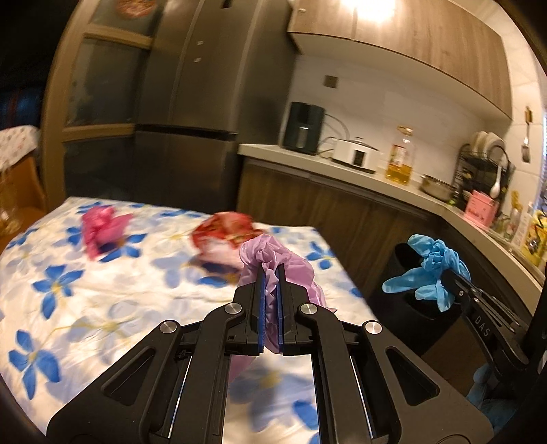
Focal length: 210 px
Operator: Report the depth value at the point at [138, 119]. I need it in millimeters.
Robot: About 956 mm.
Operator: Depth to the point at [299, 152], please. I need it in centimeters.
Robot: About 114.0 cm.
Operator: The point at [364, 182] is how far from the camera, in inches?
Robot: About 31.4 in.
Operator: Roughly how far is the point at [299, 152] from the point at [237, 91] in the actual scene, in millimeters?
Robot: About 522 mm.
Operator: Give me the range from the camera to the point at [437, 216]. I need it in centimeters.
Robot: About 71.8 cm.
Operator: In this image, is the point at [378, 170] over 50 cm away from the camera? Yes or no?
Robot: Yes.
